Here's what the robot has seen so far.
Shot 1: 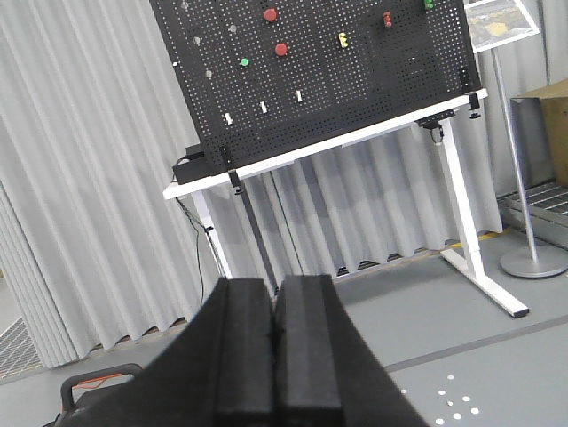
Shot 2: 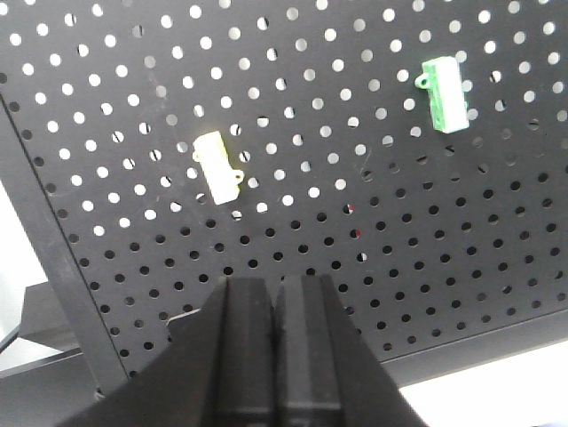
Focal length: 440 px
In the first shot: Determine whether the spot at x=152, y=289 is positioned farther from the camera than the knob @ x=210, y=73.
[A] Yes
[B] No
A
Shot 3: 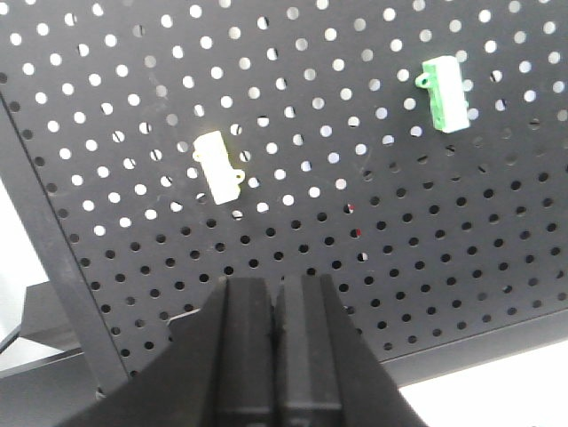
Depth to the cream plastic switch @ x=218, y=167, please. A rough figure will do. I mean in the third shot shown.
0.2 meters.
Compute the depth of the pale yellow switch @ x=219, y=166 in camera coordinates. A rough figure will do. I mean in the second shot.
0.2 meters.
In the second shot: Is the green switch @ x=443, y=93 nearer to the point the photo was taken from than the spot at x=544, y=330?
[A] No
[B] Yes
B
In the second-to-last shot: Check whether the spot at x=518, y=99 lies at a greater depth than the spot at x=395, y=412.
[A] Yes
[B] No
A
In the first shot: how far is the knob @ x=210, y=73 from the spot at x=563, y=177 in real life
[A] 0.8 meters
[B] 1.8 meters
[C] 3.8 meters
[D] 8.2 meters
B
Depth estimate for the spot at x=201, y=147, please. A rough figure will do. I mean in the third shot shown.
0.2 meters.
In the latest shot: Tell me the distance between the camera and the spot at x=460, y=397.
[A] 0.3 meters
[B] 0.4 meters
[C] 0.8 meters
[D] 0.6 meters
A
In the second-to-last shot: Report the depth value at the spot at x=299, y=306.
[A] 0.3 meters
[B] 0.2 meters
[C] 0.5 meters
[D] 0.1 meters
D
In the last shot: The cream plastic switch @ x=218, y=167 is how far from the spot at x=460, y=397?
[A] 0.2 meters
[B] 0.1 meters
A
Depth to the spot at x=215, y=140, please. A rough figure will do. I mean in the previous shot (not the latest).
0.2 meters.
